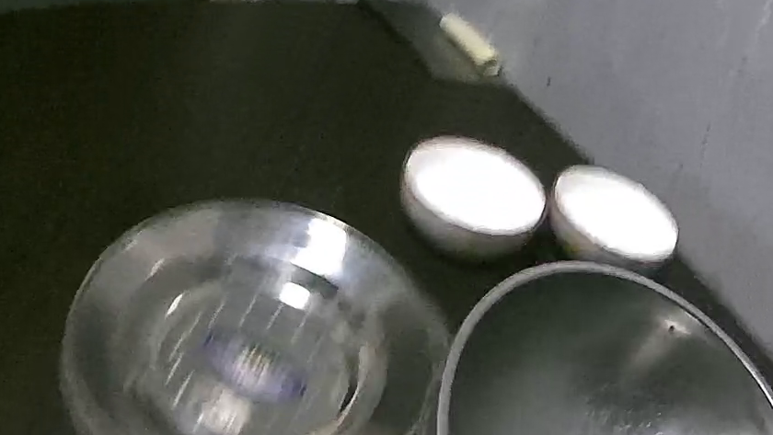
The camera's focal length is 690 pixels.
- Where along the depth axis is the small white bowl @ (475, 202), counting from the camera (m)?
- I'd say 0.402 metres.
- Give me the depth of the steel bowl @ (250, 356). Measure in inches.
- Depth: 11.9 inches.
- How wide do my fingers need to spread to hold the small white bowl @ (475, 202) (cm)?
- About 8.2 centimetres, judging by the image.
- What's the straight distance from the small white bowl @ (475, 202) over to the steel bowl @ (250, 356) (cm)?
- Looks like 16.7 centimetres.
